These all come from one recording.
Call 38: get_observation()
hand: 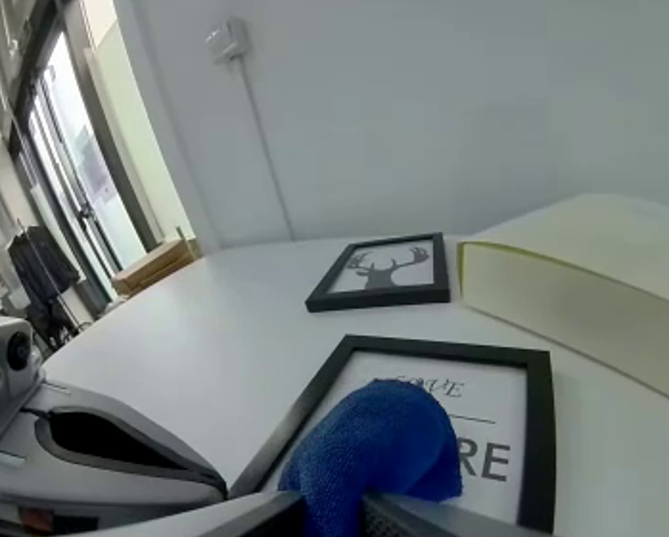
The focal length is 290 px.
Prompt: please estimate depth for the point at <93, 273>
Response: Approximately 244.1 cm.

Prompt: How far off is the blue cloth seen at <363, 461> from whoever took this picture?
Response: Approximately 9.2 cm.

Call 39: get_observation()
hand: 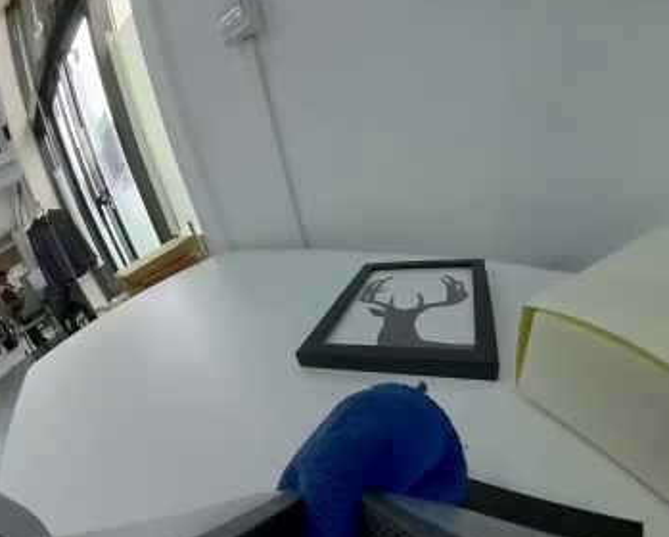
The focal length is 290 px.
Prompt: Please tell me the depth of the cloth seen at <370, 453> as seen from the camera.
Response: Approximately 9.3 cm.

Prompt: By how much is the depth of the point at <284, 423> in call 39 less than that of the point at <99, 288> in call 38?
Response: 229.9 cm.

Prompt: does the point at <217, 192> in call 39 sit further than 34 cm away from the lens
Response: Yes.

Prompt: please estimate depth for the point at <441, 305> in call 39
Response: Approximately 25.9 cm.

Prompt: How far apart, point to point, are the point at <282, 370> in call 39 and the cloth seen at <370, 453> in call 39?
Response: Approximately 14.9 cm.

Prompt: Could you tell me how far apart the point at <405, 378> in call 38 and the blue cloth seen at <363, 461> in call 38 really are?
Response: Approximately 9.1 cm.

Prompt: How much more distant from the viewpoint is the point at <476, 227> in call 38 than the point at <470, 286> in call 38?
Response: Approximately 29.5 cm.

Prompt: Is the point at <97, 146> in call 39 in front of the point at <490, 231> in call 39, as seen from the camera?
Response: No.

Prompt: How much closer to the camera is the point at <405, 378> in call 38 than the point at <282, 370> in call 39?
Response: 5.4 cm.

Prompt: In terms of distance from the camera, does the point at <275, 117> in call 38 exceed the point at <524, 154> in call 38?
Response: Yes.

